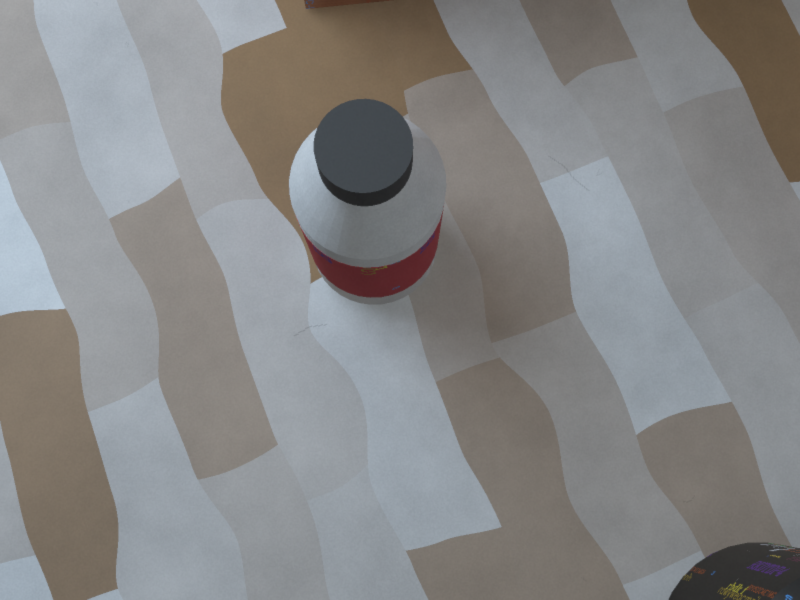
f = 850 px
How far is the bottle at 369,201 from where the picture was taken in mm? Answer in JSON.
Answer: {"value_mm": 260}
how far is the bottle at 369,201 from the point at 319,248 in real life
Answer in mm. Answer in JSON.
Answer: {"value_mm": 39}
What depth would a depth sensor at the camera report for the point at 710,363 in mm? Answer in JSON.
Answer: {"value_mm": 354}
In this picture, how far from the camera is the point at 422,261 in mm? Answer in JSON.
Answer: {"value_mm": 319}
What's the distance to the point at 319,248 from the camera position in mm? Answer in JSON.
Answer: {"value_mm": 292}
